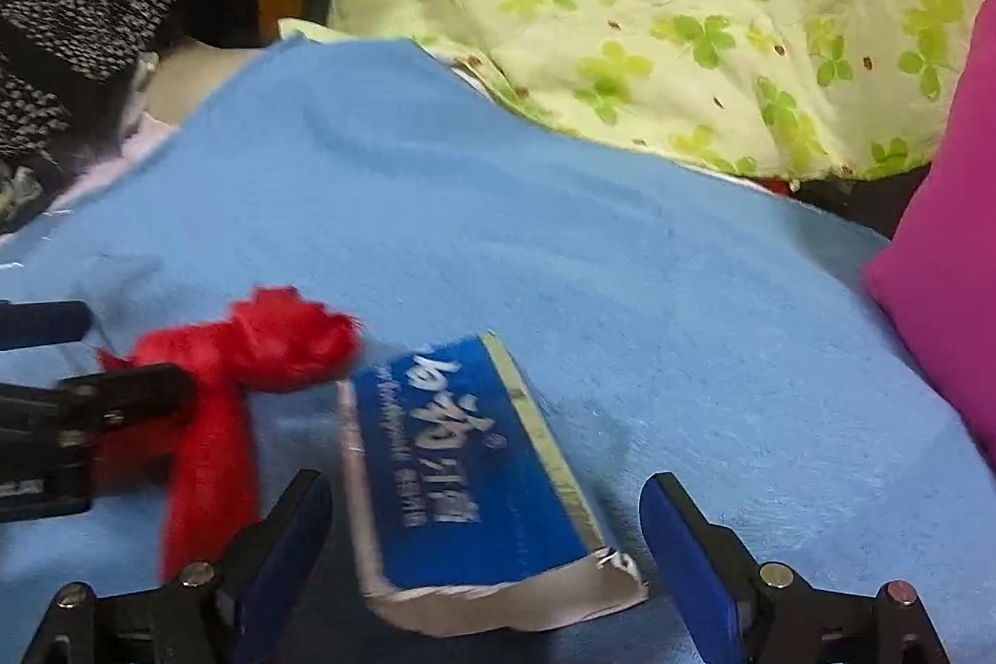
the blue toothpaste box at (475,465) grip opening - 2in
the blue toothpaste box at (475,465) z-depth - 5in
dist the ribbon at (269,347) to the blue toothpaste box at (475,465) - 4in
